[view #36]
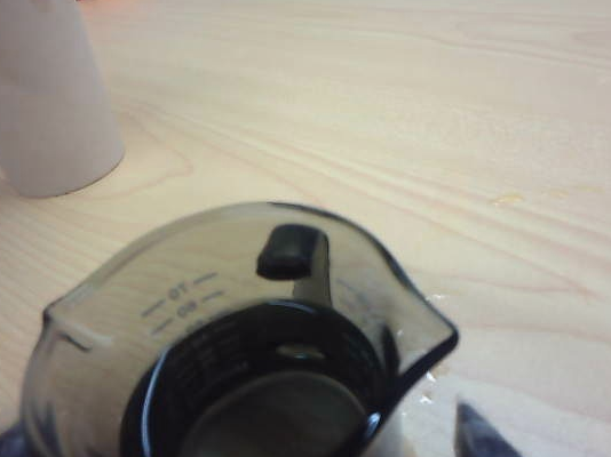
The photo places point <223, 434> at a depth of 0.127 m.
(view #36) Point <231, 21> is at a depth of 0.389 m.
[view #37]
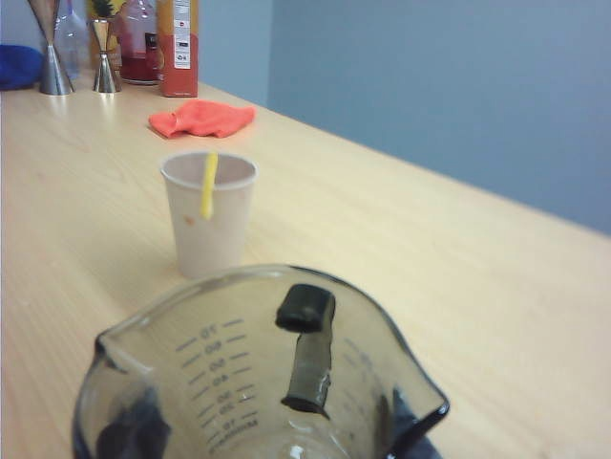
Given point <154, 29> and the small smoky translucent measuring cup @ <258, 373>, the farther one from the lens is point <154, 29>.
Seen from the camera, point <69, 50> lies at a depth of 0.866 m.
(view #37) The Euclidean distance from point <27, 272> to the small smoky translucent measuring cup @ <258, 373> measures 0.324 m.
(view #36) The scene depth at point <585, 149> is 0.198 m.
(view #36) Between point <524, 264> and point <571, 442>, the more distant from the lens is point <524, 264>.
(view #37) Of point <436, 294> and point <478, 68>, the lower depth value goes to point <436, 294>.
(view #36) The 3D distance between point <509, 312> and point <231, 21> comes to 0.323 m.
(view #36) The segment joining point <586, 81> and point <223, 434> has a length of 0.218 m.
